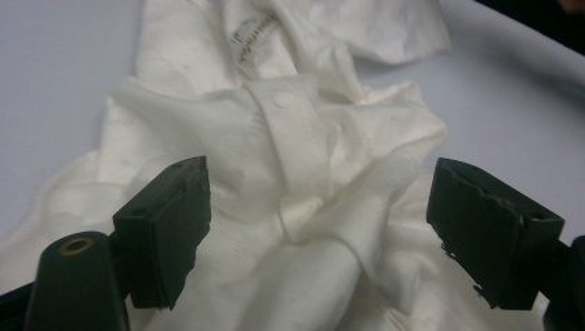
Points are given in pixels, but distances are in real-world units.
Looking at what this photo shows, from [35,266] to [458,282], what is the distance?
0.539 ft

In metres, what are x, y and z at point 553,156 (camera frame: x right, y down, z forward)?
(0.189, -0.007, 0.215)

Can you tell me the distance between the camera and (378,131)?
0.15 metres

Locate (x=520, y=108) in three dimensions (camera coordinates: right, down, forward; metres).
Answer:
(0.186, -0.047, 0.243)

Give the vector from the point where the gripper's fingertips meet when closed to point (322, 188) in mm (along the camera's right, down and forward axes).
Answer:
(4, 3, 23)

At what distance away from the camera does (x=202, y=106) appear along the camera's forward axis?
0.428 ft

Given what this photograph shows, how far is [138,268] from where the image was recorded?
65mm

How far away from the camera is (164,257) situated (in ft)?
0.22

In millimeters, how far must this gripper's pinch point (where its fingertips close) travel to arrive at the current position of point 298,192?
20

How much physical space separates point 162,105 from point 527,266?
14.5 centimetres

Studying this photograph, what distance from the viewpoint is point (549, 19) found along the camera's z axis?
348 mm

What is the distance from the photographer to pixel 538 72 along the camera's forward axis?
0.28 m

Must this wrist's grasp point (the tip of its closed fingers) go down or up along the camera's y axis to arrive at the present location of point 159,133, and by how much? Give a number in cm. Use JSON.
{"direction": "up", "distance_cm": 2.4}

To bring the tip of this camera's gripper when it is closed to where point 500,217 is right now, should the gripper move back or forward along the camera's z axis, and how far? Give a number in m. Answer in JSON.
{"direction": "back", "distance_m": 0.045}

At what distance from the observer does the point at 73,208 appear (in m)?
0.13

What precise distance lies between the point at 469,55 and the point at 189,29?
0.25 m

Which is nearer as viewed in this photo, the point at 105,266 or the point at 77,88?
the point at 105,266

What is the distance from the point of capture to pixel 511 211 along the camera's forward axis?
66 mm

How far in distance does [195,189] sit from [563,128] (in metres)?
0.29

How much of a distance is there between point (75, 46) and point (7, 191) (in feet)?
0.34

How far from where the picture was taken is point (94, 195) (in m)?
0.13

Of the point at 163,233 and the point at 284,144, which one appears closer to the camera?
the point at 163,233

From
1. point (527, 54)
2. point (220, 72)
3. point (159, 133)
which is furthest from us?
point (527, 54)

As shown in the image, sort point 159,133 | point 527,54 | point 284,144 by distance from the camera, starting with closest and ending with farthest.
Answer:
point 284,144, point 159,133, point 527,54

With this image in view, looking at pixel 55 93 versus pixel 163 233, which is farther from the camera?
pixel 55 93

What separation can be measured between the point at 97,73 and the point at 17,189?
0.261ft

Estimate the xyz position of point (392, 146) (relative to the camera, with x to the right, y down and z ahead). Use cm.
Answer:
(5.2, -1.0, 15.7)
